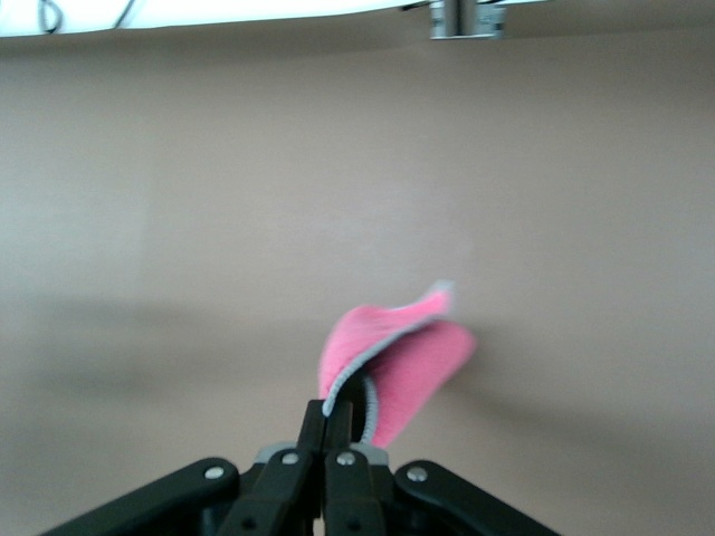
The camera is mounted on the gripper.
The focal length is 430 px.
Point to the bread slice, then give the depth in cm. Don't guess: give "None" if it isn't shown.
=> None
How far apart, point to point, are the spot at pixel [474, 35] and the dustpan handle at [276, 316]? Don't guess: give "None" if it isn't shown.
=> None
